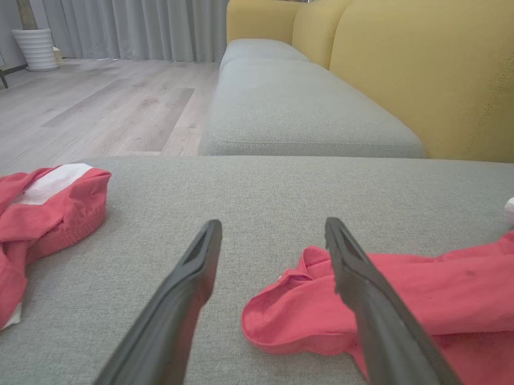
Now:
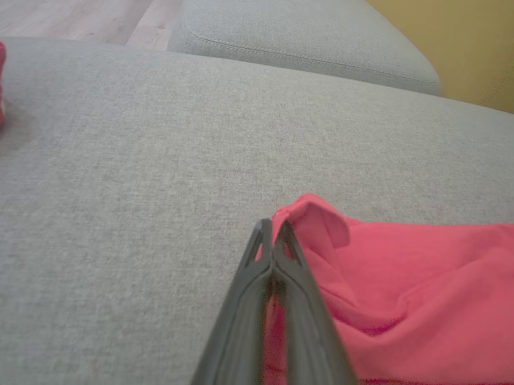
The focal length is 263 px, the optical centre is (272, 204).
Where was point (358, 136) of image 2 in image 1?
[330, 200]
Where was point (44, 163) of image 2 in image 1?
[131, 237]
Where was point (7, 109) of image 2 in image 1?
[106, 207]
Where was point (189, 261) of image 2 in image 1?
[215, 286]
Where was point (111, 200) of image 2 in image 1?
[170, 255]
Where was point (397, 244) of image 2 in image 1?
hidden
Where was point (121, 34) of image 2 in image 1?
[161, 136]
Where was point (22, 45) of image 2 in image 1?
[107, 165]
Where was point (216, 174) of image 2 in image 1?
[232, 235]
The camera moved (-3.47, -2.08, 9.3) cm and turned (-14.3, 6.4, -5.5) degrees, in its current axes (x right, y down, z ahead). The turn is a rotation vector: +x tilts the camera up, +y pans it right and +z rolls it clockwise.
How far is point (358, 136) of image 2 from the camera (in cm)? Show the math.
Same point in image 1: (330, 200)
Lens distortion: small
Without the rotation = (330, 200) rotated by (14.3, -6.4, 5.5) degrees = (304, 138)
Parallax in x = 304 - 358 = -54 px
Pixels from centre = 304 - 272 = 32 px
Depth = (focal length * move right - pixels from centre * move ahead) / parallax = (263 * (-3.47) - 32 * 9.3) / (-54) = (-912.61 - 297.6) / (-54) = -1210.21 / (-54) = 22.4 cm
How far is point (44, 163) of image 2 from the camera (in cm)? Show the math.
Same point in image 1: (131, 237)
Lens distortion: too large to triangulate
Estimated depth ≈ 14.9 cm
